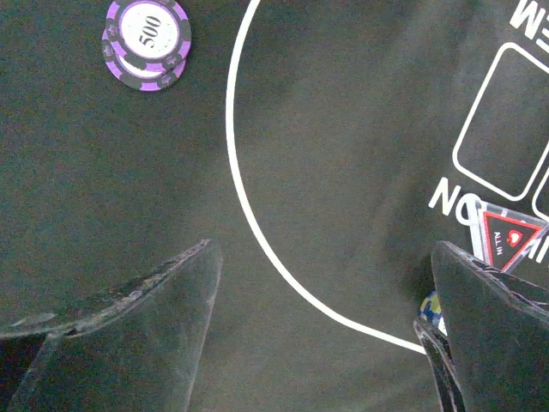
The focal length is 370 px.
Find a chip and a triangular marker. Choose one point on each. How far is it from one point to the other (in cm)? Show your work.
Chip: pixel (147, 23), depth ≈ 18.5 cm
Triangular marker: pixel (511, 231), depth ≈ 25.8 cm
Difference across the image ≈ 24.6 cm
Depth difference = 25.8 − 18.5 = 7.3 cm
Straight-line distance = √(difference across the image² + depth difference²) = √(24.6² + 7.3²) = 25.7 cm
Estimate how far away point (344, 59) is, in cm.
22.0
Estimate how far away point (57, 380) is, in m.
0.062
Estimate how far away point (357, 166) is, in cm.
23.1
